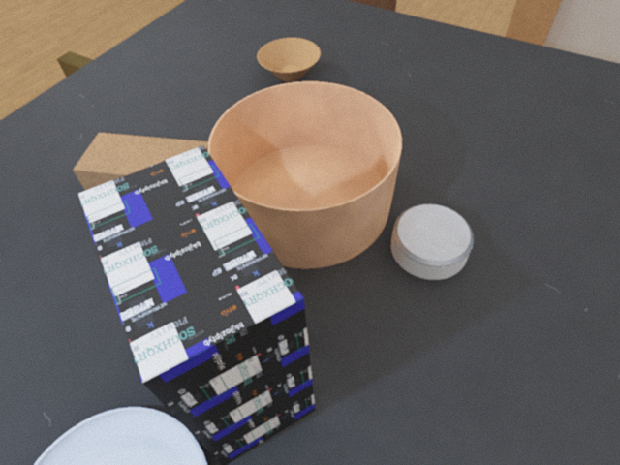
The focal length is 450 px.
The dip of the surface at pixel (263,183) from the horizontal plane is 0°.
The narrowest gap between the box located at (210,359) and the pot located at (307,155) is 40 millimetres.
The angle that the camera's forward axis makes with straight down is 38°.
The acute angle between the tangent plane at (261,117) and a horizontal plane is 89°.
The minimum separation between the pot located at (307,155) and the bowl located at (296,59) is 129 millimetres.
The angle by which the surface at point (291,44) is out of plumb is 40°.
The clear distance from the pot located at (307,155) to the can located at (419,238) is 14 millimetres.
